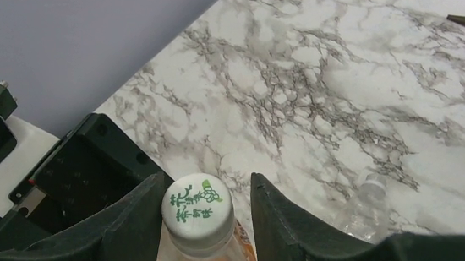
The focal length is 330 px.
Prompt: Would a robot be mistaken if it reported that the bottle located at x=363, y=220 appears right of the whitish round plastic cap located at x=198, y=216 in the camera image?
Response: No.

Prompt: To make the bottle located at x=363, y=220 bump the whitish round plastic cap located at x=198, y=216 by a sideways shove, should the shove go leftward or rightward, as the camera sees it?
Response: Leftward.

Prompt: Moving straight from the camera at a steady speed, which of the whitish round plastic cap located at x=198, y=216 or the bottle located at x=363, y=220 would be reached later?
Response: The bottle.

Prompt: Would `dist(the whitish round plastic cap located at x=198, y=216) < dist(the bottle located at x=363, y=220)` evaluate to true, with dist measured from the camera?
Response: Yes.

